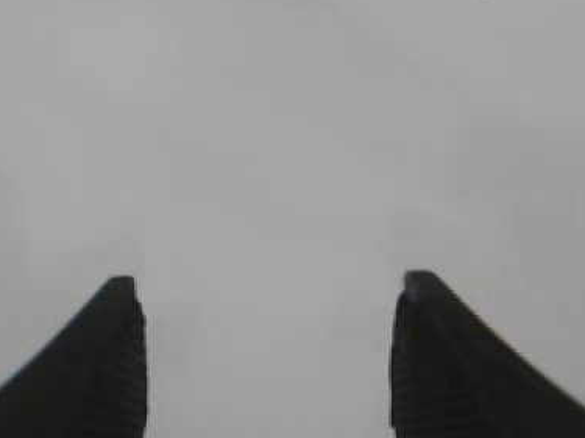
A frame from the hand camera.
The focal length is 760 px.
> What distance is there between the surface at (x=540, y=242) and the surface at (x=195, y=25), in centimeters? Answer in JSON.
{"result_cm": 16.7}
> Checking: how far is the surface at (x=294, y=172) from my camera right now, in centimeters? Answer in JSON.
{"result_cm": 30.9}
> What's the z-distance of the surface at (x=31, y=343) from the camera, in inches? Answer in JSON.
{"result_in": 12.6}
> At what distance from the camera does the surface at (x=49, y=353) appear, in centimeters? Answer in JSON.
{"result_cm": 9.4}
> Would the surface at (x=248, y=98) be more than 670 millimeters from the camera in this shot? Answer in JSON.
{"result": false}
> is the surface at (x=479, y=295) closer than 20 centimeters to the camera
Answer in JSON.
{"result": false}
